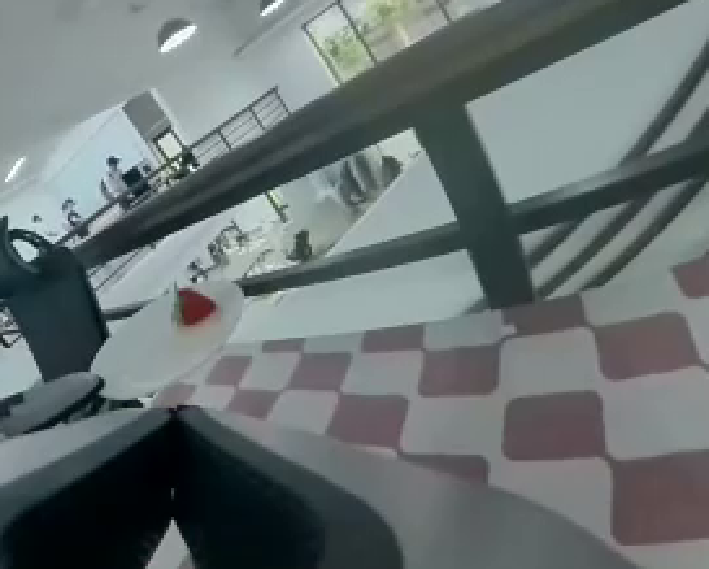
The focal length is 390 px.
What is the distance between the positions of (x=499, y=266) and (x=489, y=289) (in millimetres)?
38

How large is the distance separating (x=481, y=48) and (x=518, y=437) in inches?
14.54

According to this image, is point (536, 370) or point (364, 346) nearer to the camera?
point (536, 370)

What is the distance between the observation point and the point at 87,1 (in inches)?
125.29

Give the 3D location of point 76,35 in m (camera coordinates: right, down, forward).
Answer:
(-3.129, -3.085, 3.344)

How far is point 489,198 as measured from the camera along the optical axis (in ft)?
1.660

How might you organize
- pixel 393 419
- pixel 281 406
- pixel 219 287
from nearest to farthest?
pixel 219 287, pixel 393 419, pixel 281 406

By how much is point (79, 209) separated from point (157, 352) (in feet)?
17.135

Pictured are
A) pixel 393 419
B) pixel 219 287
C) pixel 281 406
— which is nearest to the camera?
pixel 219 287

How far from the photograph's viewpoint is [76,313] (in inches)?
27.34

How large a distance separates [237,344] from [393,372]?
1.066ft

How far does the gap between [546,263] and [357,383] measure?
29.7 centimetres

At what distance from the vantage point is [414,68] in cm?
42.3

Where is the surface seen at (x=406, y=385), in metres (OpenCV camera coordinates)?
(0.061, 0.114, 0.476)

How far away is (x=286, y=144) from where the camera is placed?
0.513 meters

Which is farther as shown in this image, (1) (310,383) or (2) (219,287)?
(1) (310,383)

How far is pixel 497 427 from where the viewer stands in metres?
0.387

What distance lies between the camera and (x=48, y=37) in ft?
9.959

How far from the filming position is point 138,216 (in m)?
0.688

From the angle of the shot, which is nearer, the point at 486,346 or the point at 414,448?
the point at 414,448

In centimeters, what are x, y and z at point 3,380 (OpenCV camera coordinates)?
(-125.3, 42.9, 107.7)

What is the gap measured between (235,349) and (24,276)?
1.649 ft

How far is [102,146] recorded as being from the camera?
4.383 metres
